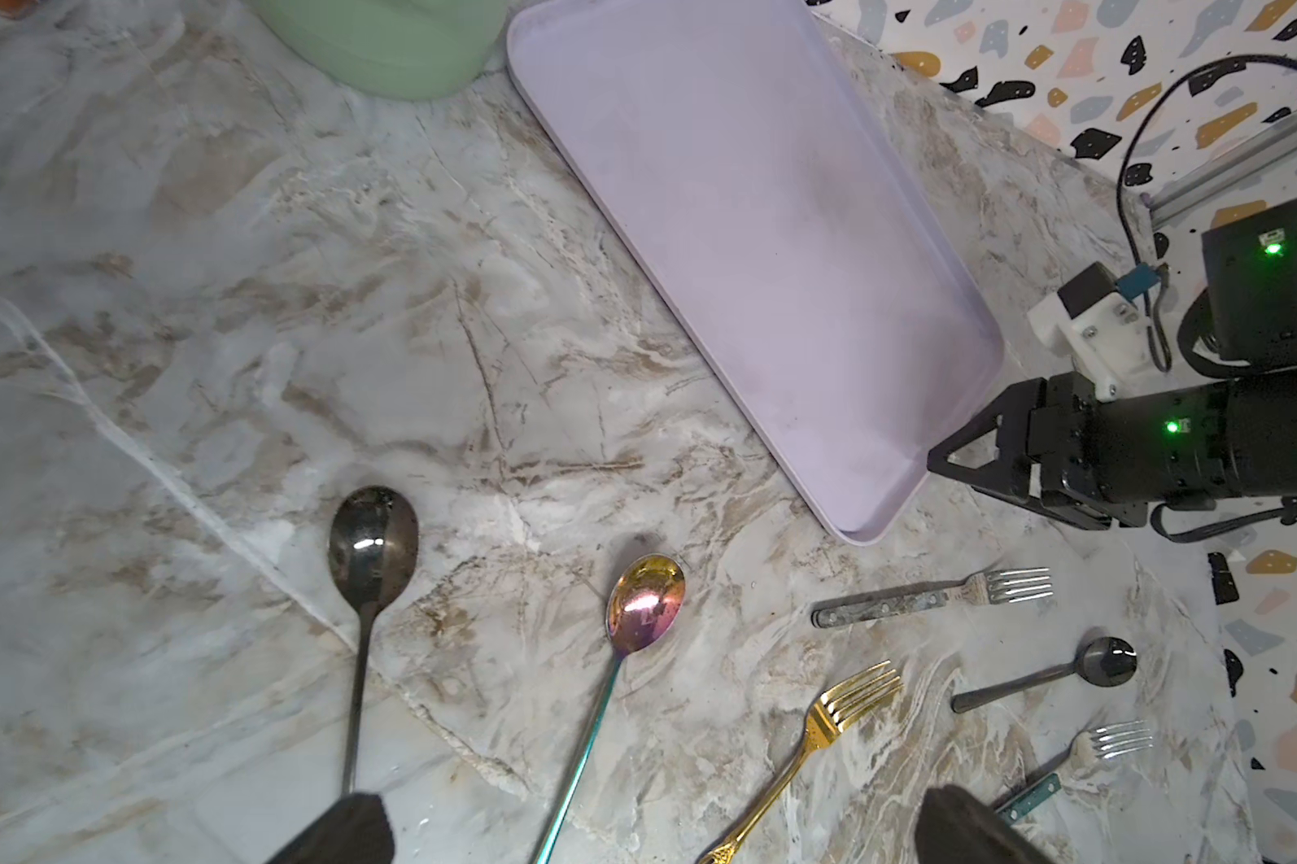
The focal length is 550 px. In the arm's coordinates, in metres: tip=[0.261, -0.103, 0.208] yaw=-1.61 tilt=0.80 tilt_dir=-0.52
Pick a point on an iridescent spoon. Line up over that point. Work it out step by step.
Iridescent spoon: at (647, 595)
Where the gripper would land: (486, 698)
Offset right in the picture: about 0.074 m
Offset up in the picture: about 0.048 m
Picture right, in the arm's axes = (cos(yaw), sin(yaw)) = (cos(-1.61), sin(-1.61)) = (-0.039, -0.999)
Picture up, in the arm's axes = (-sin(yaw), cos(yaw)) = (0.999, -0.039)
Move = offset right * picture right + offset up * picture up = 0.074 * (-0.039, -0.999) + 0.048 * (0.999, -0.039) = (0.045, -0.076) m
New position = tip + move = (0.261, -0.103) + (0.045, -0.076) = (0.306, -0.179) m
Length of the move = sqrt(0.045^2 + (-0.076)^2) = 0.088 m
Lined up before the move (within 0.02 m)? 0.088 >= 0.02, so no
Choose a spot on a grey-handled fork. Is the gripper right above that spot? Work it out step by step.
Grey-handled fork: at (989, 587)
Where the gripper would land: (486, 698)
Offset right in the picture: about 0.375 m
Offset up in the picture: about 0.062 m
Picture right, in the arm's axes = (cos(yaw), sin(yaw)) = (cos(-1.61), sin(-1.61)) = (-0.039, -0.999)
Picture up, in the arm's axes = (-sin(yaw), cos(yaw)) = (0.999, -0.039)
Move = offset right * picture right + offset up * picture up = 0.375 * (-0.039, -0.999) + 0.062 * (0.999, -0.039) = (0.047, -0.377) m
New position = tip + move = (0.261, -0.103) + (0.047, -0.377) = (0.308, -0.480) m
Length of the move = sqrt(0.047^2 + (-0.377)^2) = 0.380 m
Lined up (within 0.02 m)? 0.380 >= 0.02, so no
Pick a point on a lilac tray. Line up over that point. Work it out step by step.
Lilac tray: at (706, 120)
Where the gripper would land: (486, 698)
Offset right in the picture: about 0.123 m
Offset up in the picture: about 0.357 m
Picture right, in the arm's axes = (cos(yaw), sin(yaw)) = (cos(-1.61), sin(-1.61)) = (-0.039, -0.999)
Picture up, in the arm's axes = (-sin(yaw), cos(yaw)) = (0.999, -0.039)
Move = offset right * picture right + offset up * picture up = 0.123 * (-0.039, -0.999) + 0.357 * (0.999, -0.039) = (0.352, -0.137) m
New position = tip + move = (0.261, -0.103) + (0.352, -0.137) = (0.613, -0.240) m
Length of the move = sqrt(0.352^2 + (-0.137)^2) = 0.378 m
Lined up before the move (within 0.02 m)? 0.378 >= 0.02, so no
